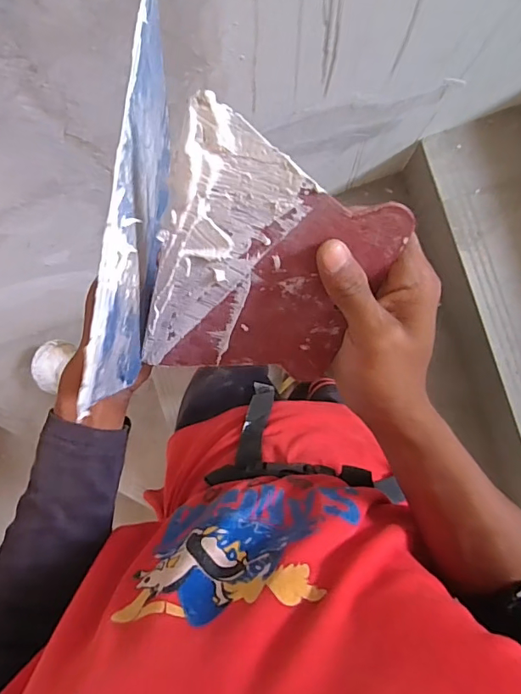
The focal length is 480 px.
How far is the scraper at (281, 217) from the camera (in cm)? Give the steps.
Edges: (272, 145), (143, 362)
Actual size ≈ 14.2 cm
Size in the image = √((272 - 143)² + (362 - 145)²) = 252 px
Depth = focal length · actual size / size in the image = 480 · 14.2 / 252 = 27.0 cm
